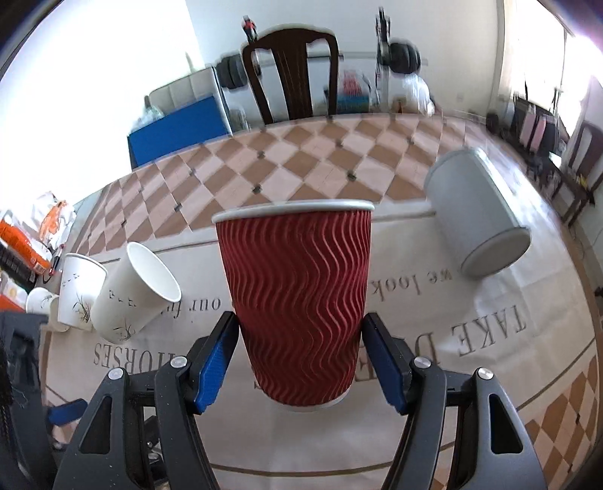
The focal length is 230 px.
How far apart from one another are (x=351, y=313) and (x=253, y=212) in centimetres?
5.6

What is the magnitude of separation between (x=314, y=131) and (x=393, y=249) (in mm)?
262

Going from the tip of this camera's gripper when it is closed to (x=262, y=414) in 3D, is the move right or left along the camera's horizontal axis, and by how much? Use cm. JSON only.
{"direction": "left", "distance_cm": 3.0}

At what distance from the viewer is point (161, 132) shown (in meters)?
0.80

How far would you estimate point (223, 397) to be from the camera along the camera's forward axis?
0.525ft

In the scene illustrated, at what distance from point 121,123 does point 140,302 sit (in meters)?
1.06

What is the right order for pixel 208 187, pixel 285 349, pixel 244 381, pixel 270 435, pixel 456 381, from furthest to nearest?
1. pixel 208 187
2. pixel 244 381
3. pixel 270 435
4. pixel 285 349
5. pixel 456 381

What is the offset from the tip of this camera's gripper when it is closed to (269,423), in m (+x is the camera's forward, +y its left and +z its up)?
(0.016, 0.025, -0.093)

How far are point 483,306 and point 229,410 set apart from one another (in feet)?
0.80

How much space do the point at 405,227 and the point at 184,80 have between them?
1.22 m

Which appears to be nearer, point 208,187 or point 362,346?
point 362,346

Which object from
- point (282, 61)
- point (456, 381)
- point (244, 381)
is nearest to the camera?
point (456, 381)

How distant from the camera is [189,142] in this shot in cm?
86.4

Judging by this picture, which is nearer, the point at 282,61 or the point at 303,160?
the point at 303,160

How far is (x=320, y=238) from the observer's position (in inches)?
3.09

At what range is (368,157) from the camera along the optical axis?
302mm

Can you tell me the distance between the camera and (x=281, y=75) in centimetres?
81.5

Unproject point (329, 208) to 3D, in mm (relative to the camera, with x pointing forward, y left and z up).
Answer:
(77, -10, 16)

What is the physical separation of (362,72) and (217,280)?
2266mm

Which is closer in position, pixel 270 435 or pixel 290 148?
pixel 270 435

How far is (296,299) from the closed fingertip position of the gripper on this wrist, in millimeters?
51

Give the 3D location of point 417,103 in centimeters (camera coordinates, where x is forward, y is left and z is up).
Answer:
(136.4, -92.6, 120.8)

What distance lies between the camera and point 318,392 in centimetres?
9.7

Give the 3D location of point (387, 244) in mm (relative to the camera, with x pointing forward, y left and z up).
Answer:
(220, -87, 12)

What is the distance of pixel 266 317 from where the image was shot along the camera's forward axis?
8.8 centimetres

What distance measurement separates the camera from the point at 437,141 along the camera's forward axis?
0.32 metres

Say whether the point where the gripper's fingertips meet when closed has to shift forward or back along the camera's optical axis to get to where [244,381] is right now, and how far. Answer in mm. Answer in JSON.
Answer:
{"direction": "forward", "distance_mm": 38}
